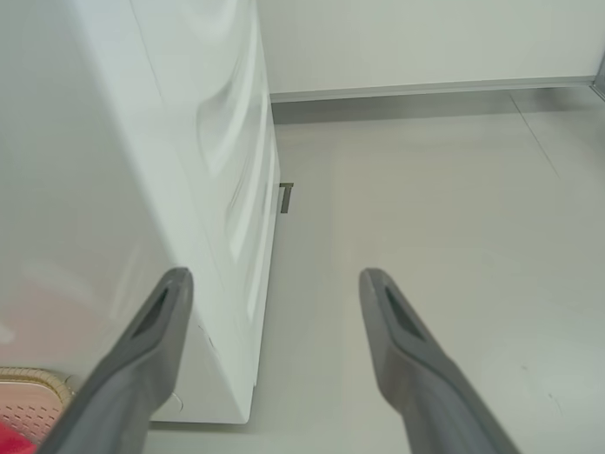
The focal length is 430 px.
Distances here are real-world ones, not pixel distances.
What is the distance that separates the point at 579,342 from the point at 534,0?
1.565 ft

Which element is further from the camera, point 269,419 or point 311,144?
point 311,144

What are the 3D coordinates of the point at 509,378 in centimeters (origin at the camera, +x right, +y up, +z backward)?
(19.3, -14.3, -41.6)

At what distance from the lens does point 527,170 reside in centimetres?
65.3

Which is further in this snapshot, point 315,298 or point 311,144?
point 311,144

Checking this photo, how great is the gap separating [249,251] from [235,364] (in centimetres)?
10.9

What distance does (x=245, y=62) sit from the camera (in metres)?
0.411

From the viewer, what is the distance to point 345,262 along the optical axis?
21.12 inches

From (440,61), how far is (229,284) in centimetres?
55.8

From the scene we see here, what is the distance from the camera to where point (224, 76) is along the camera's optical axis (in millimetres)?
323

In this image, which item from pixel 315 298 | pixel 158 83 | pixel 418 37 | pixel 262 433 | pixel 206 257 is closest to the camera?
pixel 158 83

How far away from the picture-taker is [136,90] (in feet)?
0.562

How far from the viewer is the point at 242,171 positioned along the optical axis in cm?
37.3

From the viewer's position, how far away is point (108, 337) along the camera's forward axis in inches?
10.47

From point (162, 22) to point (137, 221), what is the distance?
95 mm

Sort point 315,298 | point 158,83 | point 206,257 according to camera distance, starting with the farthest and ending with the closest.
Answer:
1. point 315,298
2. point 206,257
3. point 158,83

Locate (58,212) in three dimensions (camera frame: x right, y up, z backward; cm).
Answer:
(-11.4, 0.7, -19.0)

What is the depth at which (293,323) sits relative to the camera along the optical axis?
1.542 feet

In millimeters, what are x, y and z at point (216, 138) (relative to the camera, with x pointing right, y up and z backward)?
(-60, 61, -294)

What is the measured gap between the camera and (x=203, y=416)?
0.353 m

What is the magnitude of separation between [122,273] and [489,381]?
1.162 feet

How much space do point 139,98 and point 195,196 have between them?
0.239 ft

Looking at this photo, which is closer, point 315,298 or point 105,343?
point 105,343
